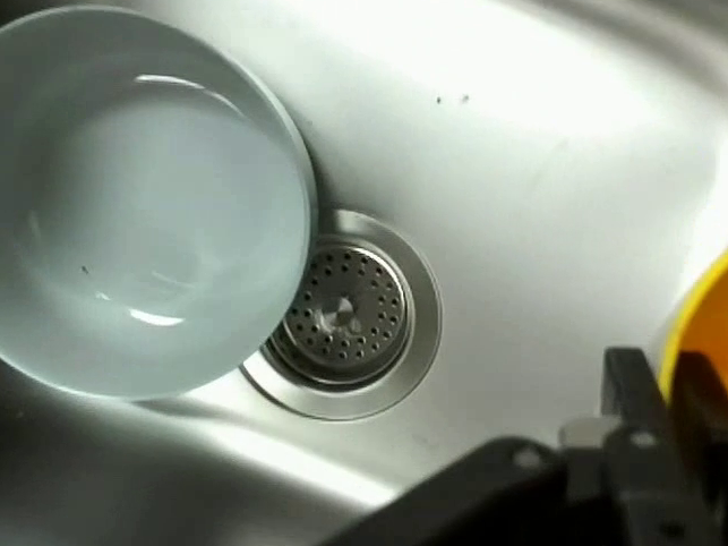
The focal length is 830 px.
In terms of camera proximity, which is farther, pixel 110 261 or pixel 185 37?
pixel 110 261

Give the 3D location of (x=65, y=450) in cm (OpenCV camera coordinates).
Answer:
(-15.6, 9.5, 46.4)

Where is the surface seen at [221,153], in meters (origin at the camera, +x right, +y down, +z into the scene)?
(-0.070, -0.060, 0.440)

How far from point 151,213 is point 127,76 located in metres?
0.068

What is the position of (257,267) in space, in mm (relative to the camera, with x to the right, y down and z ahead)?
(-53, -2, 442)

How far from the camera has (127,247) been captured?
458mm

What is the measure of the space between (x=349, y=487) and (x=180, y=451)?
95 millimetres

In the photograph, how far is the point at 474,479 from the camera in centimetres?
11.2

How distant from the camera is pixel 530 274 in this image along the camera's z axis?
422 millimetres

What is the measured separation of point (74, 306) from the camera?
45.6 centimetres

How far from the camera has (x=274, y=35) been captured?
0.428 metres

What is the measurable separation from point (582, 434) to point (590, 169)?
295mm

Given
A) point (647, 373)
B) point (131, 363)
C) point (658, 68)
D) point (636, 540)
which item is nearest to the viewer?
point (636, 540)

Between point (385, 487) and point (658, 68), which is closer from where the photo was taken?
point (658, 68)

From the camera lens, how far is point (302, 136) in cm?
43.4

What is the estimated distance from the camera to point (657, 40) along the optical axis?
382mm

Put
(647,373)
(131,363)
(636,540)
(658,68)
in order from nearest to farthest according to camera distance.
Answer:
1. (636,540)
2. (647,373)
3. (658,68)
4. (131,363)

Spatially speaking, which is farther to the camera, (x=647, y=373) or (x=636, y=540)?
(x=647, y=373)

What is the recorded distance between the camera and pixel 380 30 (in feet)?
1.368

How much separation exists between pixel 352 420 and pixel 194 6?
0.736ft

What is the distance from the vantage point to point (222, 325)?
1.421 feet

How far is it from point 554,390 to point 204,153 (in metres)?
0.217
